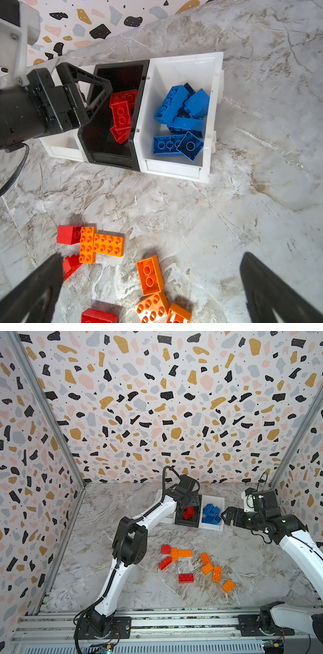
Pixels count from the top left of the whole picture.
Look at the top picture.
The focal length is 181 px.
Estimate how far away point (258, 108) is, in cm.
30.6
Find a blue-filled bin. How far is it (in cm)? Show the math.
Pixel: (172, 167)
Edges: (140, 107), (214, 117)
Apparent size = √((214 − 140)² + (117 − 107)²) = 75 px
True size ≈ 11.8 cm
Distance = focal length × true size / apparent size = 181 × 11.8 / 75 = 28.5 cm
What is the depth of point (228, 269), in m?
0.274
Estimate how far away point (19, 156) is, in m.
0.512
